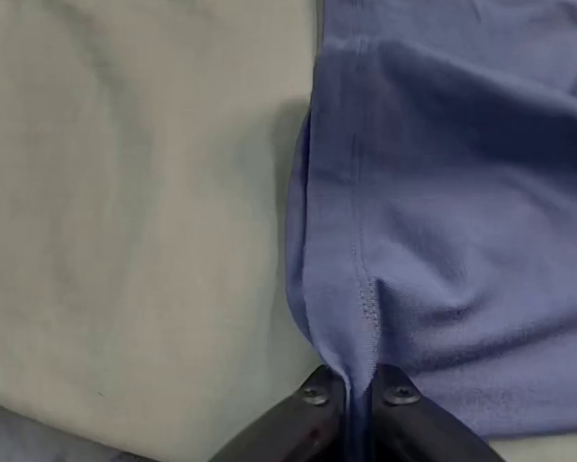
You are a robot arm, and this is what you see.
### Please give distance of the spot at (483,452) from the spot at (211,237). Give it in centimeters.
12.3

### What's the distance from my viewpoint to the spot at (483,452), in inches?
2.5

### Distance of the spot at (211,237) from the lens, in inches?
6.2

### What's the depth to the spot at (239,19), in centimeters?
20.9

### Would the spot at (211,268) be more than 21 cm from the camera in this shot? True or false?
false

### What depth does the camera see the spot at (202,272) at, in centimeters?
15.2

